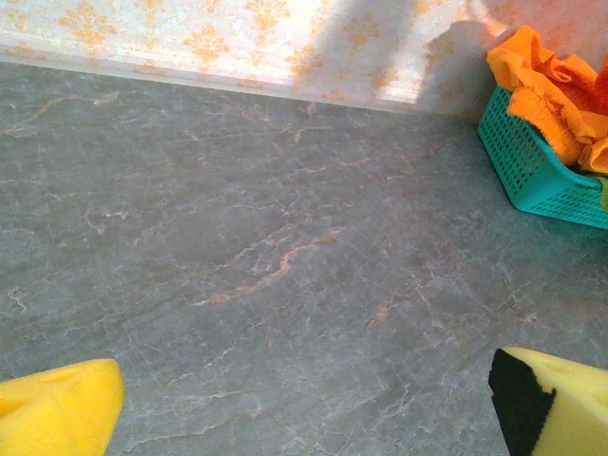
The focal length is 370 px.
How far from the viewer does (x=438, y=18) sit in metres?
0.55

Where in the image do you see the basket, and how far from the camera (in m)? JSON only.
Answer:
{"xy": [532, 171], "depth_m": 0.528}

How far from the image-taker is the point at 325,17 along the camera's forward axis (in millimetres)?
508

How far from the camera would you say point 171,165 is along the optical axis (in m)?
0.41

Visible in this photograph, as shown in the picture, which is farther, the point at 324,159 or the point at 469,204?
the point at 469,204

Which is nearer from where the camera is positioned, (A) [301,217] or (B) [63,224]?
(B) [63,224]

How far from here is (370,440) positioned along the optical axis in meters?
0.31

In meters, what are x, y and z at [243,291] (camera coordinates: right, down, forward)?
(-0.052, 0.058, 0.350)

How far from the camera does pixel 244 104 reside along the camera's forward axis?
51.2 cm

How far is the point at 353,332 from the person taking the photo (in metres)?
0.36

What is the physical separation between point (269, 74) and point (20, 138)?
1.086ft

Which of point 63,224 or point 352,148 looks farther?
point 352,148

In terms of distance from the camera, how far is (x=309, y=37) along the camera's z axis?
1.723 ft

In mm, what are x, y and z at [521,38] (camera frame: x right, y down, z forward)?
(349, -300, 583)

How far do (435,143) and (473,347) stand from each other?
0.34 metres

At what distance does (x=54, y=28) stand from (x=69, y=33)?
15 mm

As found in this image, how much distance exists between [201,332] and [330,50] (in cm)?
44.2

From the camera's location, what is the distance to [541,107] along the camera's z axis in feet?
1.62
